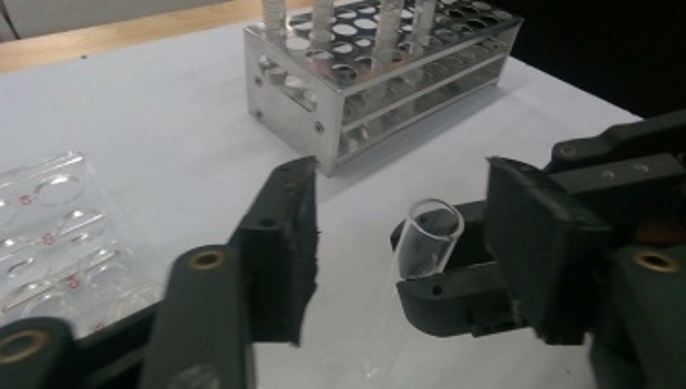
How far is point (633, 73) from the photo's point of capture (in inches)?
34.97

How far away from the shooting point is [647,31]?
83.8 centimetres

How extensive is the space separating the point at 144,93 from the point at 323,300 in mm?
242

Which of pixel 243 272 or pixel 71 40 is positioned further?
pixel 71 40

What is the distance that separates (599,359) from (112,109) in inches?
14.12

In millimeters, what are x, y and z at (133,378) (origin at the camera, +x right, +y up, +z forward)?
(-32, -28, 65)

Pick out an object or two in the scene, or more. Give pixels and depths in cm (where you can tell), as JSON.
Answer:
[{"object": "clear well plate", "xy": [44, 232]}, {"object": "clear tube", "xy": [423, 240]}, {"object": "metal rack", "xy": [385, 78], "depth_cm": 27.6}]

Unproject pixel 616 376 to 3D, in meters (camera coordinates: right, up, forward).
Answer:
(0.044, -0.029, 0.065)

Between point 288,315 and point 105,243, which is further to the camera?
point 105,243

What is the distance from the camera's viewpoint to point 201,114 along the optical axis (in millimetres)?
339

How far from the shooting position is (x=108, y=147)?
299 mm

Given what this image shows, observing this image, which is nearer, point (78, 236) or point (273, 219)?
point (273, 219)

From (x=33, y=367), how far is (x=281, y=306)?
0.038m

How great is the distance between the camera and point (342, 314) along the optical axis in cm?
22.7

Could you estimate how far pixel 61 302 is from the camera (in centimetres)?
14.4

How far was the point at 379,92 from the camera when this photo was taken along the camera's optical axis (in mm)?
290

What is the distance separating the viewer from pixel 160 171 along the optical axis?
28.8 cm

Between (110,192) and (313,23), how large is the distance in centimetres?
18.7
